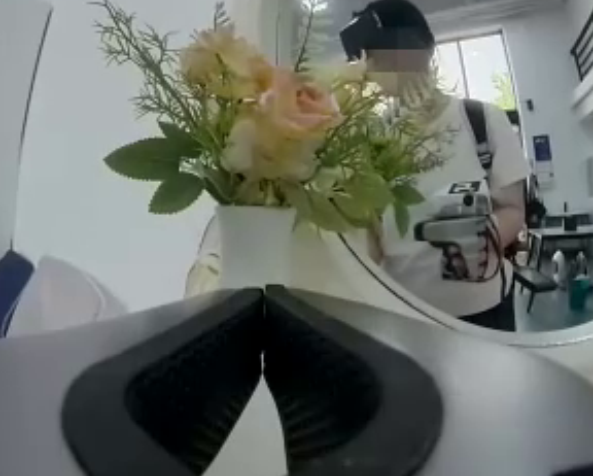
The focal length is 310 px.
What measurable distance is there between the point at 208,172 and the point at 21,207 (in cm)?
120.2

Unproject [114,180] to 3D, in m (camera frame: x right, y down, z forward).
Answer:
(-0.346, -0.093, 0.531)

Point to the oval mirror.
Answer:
(538,58)

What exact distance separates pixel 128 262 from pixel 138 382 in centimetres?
51.4

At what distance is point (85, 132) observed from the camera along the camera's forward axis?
61.0 cm

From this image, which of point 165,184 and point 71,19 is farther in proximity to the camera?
point 71,19

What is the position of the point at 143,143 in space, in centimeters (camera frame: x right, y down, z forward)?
(-9.1, -5.2, 16.4)

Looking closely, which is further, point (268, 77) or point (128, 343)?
point (268, 77)

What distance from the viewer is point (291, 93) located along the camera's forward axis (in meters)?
0.14

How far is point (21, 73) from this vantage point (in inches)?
33.96

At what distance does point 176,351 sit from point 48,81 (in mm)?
1241

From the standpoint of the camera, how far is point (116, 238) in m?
0.53

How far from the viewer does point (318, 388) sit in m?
0.09

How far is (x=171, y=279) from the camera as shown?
44.6 centimetres

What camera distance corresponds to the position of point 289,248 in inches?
8.58

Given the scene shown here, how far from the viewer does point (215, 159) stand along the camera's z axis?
178mm
